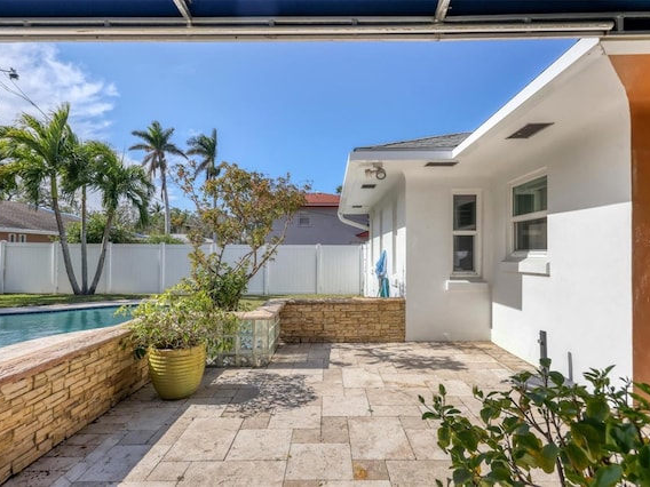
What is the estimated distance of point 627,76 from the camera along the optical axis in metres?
2.94

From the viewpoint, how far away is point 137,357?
4220 millimetres

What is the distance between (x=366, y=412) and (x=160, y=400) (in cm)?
234

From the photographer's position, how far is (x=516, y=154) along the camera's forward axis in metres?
5.36

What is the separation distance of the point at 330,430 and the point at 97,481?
6.13 ft

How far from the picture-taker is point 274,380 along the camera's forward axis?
484 cm

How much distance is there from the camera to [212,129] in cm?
2801

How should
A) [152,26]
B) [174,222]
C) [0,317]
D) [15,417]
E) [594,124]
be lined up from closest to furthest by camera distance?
[152,26]
[15,417]
[594,124]
[174,222]
[0,317]

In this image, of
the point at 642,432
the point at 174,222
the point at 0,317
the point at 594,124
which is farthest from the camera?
the point at 0,317

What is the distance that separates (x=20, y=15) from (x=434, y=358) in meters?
5.94

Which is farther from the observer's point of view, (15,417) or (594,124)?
(594,124)

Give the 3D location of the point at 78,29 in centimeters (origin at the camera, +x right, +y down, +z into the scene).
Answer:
(-144, -125, 212)

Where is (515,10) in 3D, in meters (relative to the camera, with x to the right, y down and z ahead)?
(1.09, -1.34, 2.09)

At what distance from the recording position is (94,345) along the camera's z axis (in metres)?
3.65

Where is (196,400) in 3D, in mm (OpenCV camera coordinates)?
(-1467, 1793, 4144)

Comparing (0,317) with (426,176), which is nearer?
(426,176)

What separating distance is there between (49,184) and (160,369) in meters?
12.0

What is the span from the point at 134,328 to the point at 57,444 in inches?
52.8

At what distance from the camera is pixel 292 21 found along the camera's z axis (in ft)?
6.99

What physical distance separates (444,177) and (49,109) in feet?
43.9

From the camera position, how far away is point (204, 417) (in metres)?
3.71

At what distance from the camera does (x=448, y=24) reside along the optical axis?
2120mm

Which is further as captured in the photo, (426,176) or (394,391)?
(426,176)
